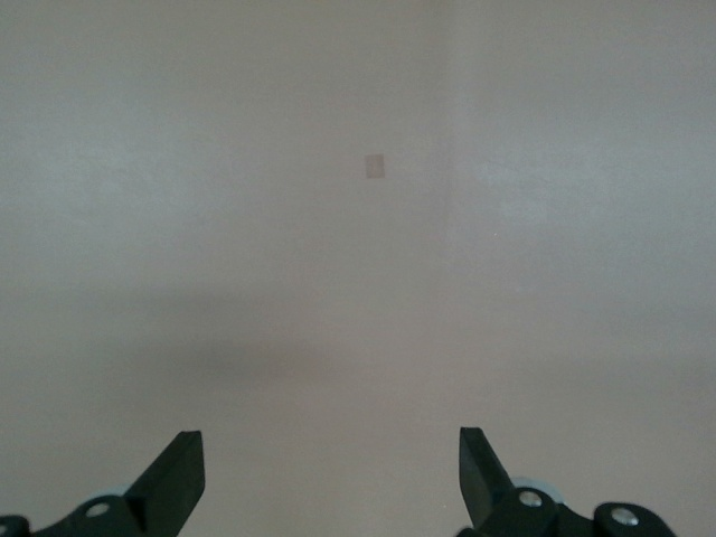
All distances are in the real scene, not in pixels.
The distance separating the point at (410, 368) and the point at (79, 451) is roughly 47.6 centimeters.
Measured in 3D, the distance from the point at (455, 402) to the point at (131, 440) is 45.2 centimeters.
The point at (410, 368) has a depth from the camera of 58.2 centimeters.
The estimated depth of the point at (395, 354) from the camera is 58.1 centimeters.
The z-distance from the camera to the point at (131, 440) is 59.9 centimeters.
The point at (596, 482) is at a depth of 59.2 centimeters.
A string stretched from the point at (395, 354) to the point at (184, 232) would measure 32.3 centimeters.
